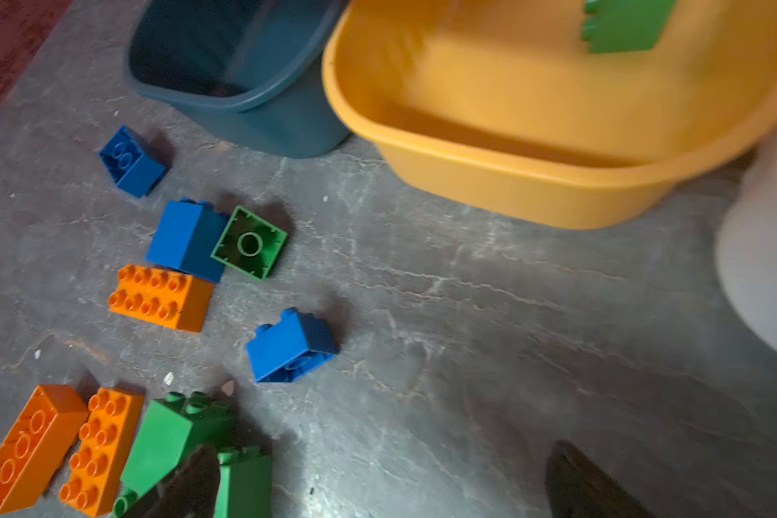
Q1. Someone who gets it wrong says the blue brick near (134, 169) is on which side of the gripper in the camera view, right or left?
A1. right

Q2. If the blue block near (290, 347) and the blue brick near (134, 169) were swept rightward together in the camera's view, which of the blue brick near (134, 169) or the blue block near (290, 347) would be at the back, liable to be bumped from behind?
A2. the blue brick

Q3. If this image were displayed mirrored, would the part of the yellow tub near (552, 134) show up on the right or left half?
A3. left

Q4. Which is safer from a crop that removes the top part of the photo, the blue brick near (134, 169) or the blue block near (290, 347)?
A4. the blue block

